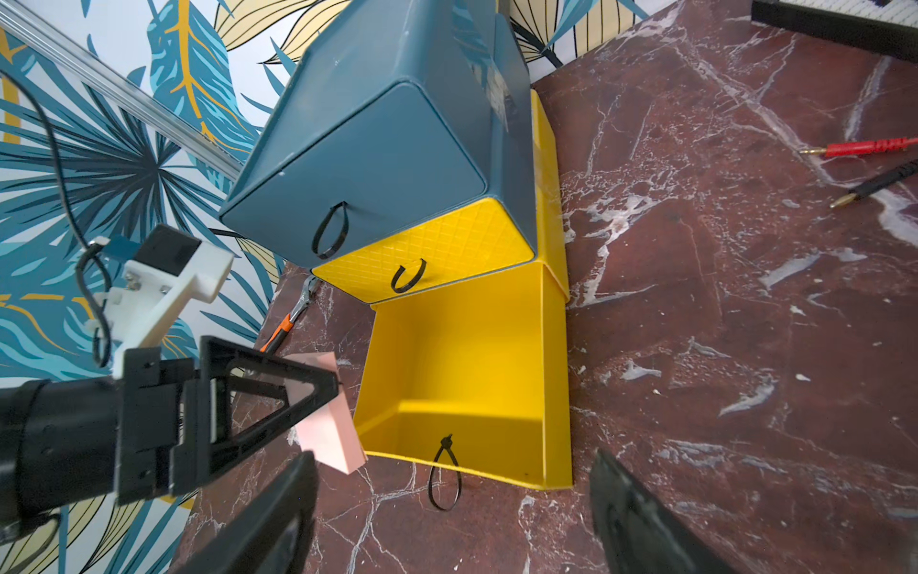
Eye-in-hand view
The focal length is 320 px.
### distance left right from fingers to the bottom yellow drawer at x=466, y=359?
Right: 1.4 cm

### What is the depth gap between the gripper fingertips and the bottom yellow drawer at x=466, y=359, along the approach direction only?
About 19.4 cm

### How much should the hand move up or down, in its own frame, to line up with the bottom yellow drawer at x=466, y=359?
Down: 12.0 cm

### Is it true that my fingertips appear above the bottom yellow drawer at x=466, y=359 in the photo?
No

